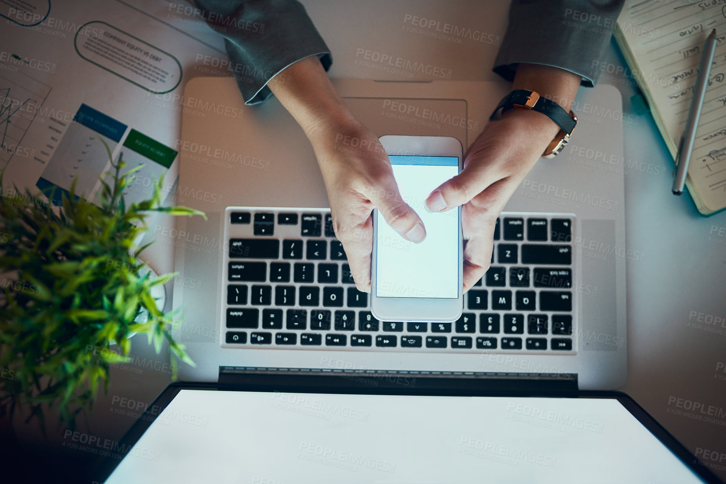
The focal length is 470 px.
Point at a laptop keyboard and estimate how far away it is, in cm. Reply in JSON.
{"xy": [334, 314], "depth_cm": 36.5}
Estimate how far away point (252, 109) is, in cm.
38.5
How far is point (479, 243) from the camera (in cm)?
35.7
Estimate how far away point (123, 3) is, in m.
0.402
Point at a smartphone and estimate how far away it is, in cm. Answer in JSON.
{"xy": [429, 259], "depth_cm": 36.4}
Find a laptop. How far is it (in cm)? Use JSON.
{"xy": [308, 273], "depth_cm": 36.7}
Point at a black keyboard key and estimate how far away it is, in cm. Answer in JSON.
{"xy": [254, 248], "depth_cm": 36.9}
